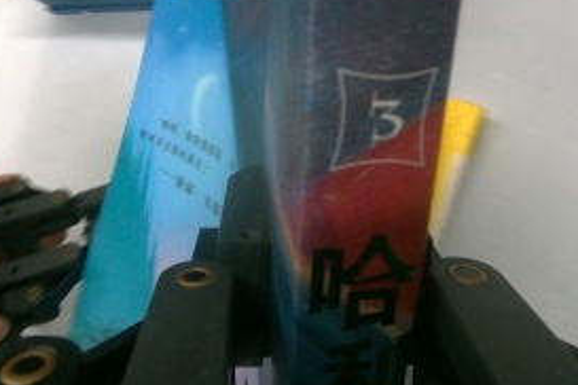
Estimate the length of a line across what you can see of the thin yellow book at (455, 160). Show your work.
Actual size ≈ 5.4 cm
Edge pixels: (440, 240), (467, 101)
Size in pixels = √((467 − 440)² + (240 − 101)²) = 142 px
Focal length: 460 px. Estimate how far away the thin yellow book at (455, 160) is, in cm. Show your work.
Depth = focal length × actual size / size in pixels = 460 × 5.4 / 142 = 17.5 cm
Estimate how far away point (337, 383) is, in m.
0.07
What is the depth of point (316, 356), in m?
0.07
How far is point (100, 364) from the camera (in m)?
0.06
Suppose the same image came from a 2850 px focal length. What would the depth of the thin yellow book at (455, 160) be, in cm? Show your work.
Depth = focal length × actual size / size in pixels = 2850 × 5.4 / 142 = 108.4 cm
